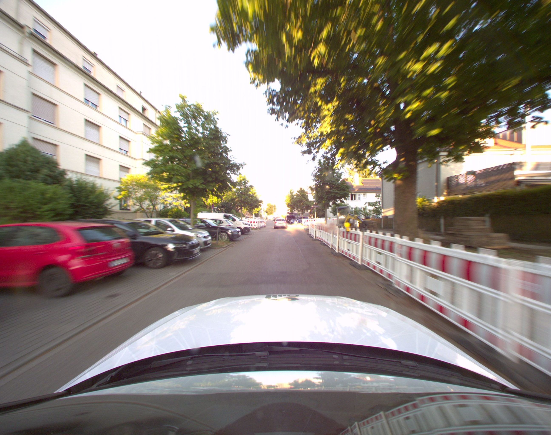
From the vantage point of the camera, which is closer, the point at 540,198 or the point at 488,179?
the point at 540,198

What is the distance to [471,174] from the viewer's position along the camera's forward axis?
13360mm

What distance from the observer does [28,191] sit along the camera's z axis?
9226 mm

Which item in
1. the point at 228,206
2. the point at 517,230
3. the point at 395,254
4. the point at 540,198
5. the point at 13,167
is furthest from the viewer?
the point at 228,206

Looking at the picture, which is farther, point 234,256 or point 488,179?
point 488,179

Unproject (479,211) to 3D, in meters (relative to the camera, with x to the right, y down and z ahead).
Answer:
(9.79, -0.26, 10.06)

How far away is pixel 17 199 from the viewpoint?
8800 mm

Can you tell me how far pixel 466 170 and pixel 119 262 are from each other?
68.4 feet

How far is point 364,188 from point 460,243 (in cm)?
3405

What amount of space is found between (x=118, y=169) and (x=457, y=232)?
27278 mm

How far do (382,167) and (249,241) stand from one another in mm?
8835

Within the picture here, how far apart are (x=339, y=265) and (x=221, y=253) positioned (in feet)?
16.6

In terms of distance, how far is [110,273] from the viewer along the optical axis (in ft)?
15.1

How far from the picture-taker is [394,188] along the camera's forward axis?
26.8ft

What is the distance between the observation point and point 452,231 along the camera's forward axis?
6.56 meters

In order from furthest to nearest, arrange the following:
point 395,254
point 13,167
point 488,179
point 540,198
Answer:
point 488,179
point 13,167
point 540,198
point 395,254

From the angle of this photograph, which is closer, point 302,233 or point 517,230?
point 517,230

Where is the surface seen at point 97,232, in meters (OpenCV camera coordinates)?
(-4.26, 0.38, 4.82)

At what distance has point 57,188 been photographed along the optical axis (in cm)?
994

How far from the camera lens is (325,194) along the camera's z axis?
23030 millimetres

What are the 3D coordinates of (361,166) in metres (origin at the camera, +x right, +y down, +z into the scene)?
(5.70, -3.43, 14.40)

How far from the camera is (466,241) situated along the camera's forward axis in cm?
614

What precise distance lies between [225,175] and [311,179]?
539 inches
